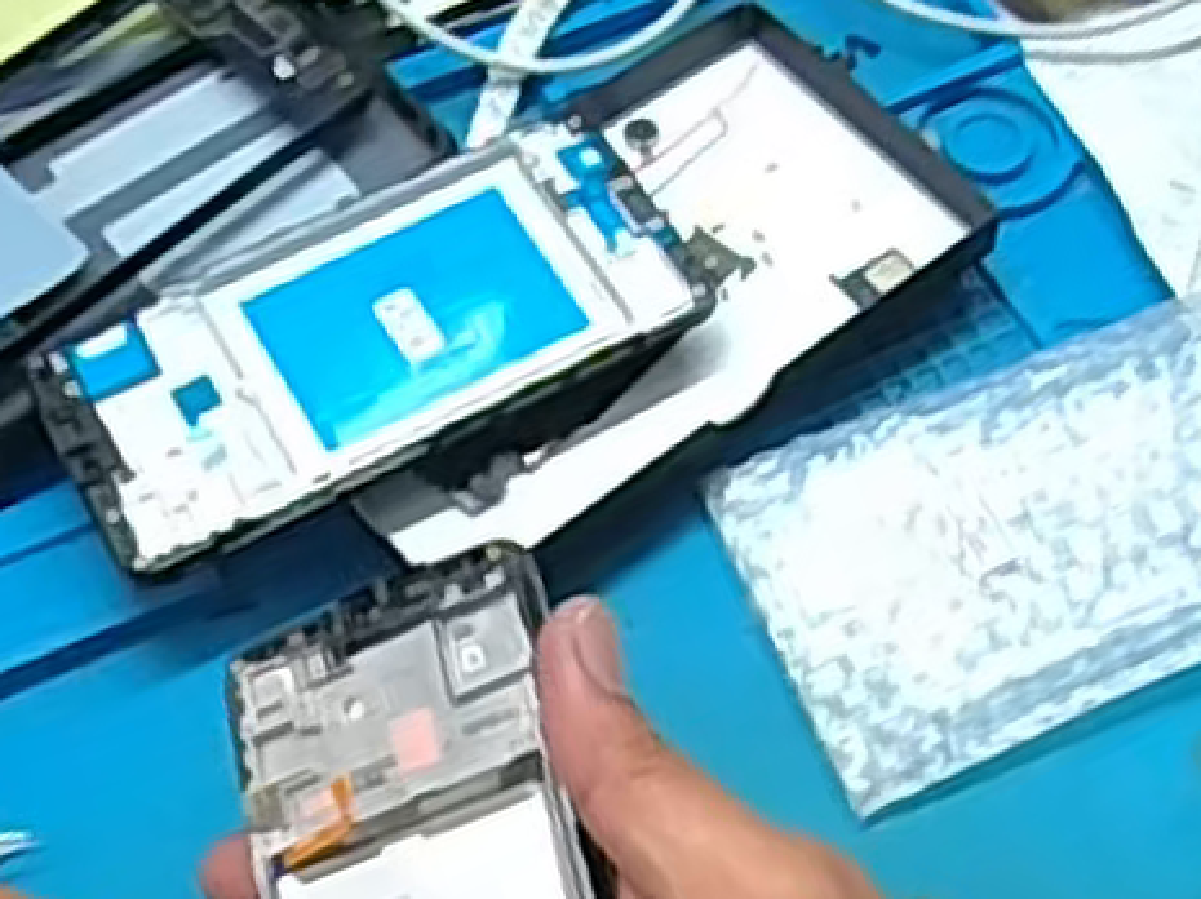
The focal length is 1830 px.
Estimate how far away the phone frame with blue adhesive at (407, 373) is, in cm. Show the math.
Endpoints: (73, 478), (648, 200)
True span: about 15.5 cm
Span in the image = sqrt((648 - 73)^2 + (478 - 200)^2) = 639 px
Distance = focal length * true span / span in the image = 1830 * 15.5 / 639 = 44.4 cm
